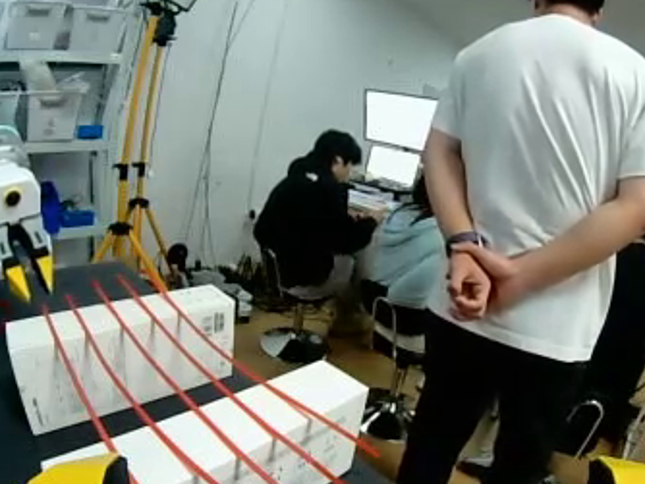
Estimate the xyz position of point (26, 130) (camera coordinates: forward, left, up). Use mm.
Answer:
(1440, 1349, 546)

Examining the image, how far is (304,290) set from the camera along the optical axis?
1.854m

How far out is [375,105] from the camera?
8.507 ft

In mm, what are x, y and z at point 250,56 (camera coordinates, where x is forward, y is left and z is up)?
(2714, 541, 1350)

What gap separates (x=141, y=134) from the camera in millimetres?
2237

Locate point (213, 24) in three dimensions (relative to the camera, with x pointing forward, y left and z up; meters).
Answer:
(2.429, 0.763, 1.497)

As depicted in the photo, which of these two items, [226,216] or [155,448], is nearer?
[155,448]

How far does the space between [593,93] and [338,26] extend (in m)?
3.080

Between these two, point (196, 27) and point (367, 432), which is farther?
point (196, 27)

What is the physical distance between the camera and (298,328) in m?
2.094

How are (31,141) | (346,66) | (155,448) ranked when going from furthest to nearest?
(346,66), (31,141), (155,448)

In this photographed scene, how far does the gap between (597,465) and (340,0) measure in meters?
3.683

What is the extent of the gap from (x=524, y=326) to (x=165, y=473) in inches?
24.40

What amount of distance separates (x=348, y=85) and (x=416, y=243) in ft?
8.500

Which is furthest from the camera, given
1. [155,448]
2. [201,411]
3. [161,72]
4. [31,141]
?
[161,72]

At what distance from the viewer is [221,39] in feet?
8.234

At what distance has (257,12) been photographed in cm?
262.3

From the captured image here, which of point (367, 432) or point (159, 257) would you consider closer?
point (367, 432)

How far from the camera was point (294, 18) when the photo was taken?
9.323 feet

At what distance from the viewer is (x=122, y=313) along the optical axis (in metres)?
0.410

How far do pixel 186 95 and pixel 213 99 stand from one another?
211 mm

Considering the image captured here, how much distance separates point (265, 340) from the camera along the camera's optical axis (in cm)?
214.1

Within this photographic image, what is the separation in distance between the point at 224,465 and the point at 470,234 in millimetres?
585
